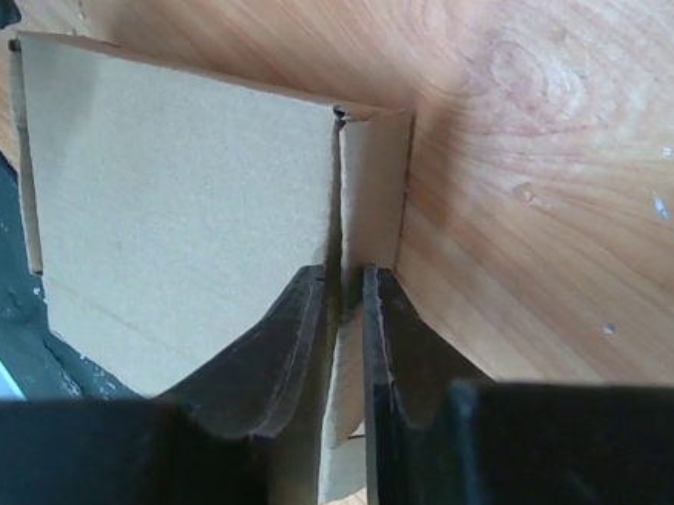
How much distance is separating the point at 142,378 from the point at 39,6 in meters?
0.147

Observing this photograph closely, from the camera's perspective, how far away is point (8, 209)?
308 millimetres

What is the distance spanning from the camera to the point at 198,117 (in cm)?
15.8

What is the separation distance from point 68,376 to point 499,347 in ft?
0.739

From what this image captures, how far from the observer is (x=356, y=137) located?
0.445 ft

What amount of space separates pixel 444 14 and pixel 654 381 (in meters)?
0.088

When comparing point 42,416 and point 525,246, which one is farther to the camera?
point 525,246

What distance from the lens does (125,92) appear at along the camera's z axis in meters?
0.172

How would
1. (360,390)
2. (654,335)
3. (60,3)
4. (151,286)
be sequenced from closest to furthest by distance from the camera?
(654,335), (360,390), (151,286), (60,3)

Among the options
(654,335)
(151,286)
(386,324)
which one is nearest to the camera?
(386,324)

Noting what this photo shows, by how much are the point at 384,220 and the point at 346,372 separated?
0.120 ft

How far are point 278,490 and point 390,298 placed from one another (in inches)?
2.35

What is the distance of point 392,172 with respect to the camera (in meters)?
0.151

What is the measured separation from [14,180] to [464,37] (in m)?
0.235

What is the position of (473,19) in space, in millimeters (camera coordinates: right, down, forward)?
(29, -49, 135)

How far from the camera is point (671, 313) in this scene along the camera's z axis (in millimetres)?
128

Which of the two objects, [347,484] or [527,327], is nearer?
[527,327]

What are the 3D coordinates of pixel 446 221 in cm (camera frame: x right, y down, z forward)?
(2.6, -0.7, 15.5)

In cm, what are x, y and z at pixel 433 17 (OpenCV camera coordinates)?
(2.1, -5.1, 14.1)

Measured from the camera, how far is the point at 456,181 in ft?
0.493

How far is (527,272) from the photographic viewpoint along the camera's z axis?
14.6cm

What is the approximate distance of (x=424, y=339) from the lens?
0.100m
